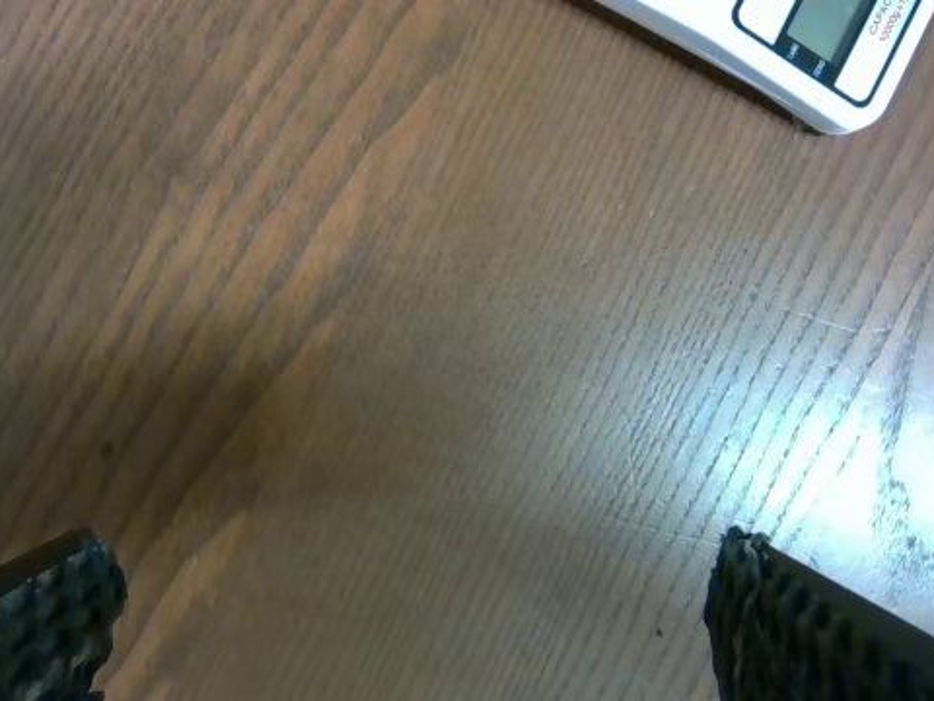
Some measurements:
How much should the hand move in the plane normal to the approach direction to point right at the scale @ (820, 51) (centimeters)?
right: 12.9, up: 7.0
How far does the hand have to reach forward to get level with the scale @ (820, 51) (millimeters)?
152
